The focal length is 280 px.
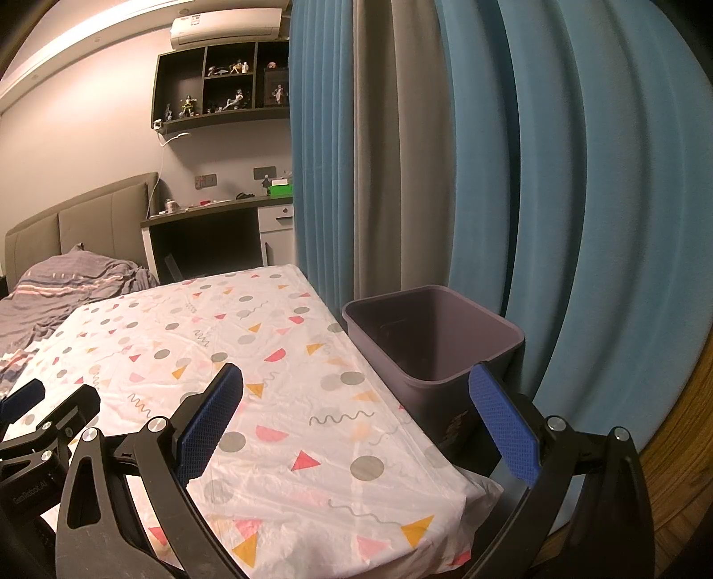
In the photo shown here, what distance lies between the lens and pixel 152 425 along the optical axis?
0.200ft

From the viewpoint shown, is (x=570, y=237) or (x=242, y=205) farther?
(x=242, y=205)

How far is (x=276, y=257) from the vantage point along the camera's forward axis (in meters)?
1.577

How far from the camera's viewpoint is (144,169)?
1.446 metres

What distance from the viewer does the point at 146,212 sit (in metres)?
1.392

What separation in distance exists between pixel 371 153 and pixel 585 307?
1.682ft

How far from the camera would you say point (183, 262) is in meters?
1.591

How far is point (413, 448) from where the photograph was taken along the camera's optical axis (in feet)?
0.799

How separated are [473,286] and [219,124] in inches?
80.95

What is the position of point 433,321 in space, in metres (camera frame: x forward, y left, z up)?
(0.558, -0.163, -0.064)

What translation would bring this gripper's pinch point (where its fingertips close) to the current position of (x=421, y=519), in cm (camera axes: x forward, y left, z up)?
(3.9, -5.5, -15.7)

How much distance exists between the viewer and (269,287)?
25.90 inches

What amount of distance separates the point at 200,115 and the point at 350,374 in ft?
6.076

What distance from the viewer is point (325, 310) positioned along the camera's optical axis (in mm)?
541

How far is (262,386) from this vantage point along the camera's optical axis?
0.336 m

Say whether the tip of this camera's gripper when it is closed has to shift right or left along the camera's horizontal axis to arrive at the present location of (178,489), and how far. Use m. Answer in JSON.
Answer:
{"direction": "left", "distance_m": 0.043}

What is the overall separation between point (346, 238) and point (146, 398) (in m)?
0.616

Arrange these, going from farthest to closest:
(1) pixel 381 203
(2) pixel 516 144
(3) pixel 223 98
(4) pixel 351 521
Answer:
(3) pixel 223 98 → (1) pixel 381 203 → (2) pixel 516 144 → (4) pixel 351 521

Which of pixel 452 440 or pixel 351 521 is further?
pixel 452 440

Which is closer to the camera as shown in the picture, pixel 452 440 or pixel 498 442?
pixel 498 442

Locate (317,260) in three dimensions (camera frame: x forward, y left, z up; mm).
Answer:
(1149, 157, 128)

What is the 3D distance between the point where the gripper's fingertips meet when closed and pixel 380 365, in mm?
233

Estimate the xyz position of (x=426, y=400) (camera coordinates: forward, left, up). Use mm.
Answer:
(296, -83, -128)

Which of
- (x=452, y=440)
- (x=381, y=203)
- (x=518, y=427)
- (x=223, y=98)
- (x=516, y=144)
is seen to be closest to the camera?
(x=518, y=427)

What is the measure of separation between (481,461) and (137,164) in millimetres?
2467

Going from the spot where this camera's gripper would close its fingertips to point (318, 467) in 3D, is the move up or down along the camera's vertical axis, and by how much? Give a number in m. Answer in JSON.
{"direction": "down", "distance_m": 0.135}

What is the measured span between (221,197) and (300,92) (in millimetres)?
1075
